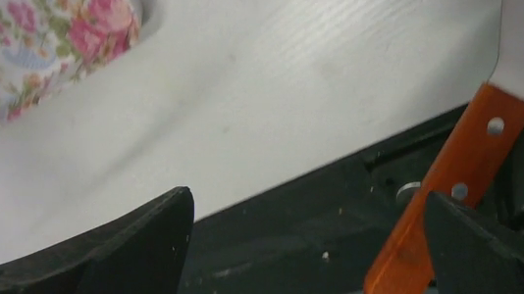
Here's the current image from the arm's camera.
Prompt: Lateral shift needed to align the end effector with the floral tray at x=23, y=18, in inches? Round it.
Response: 7 in to the left, more or less.

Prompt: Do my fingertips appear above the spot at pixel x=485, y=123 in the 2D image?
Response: No.

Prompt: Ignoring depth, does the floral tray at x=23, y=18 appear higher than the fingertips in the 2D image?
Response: Yes.

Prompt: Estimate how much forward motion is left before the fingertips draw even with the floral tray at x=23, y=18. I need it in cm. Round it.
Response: Around 14 cm forward.

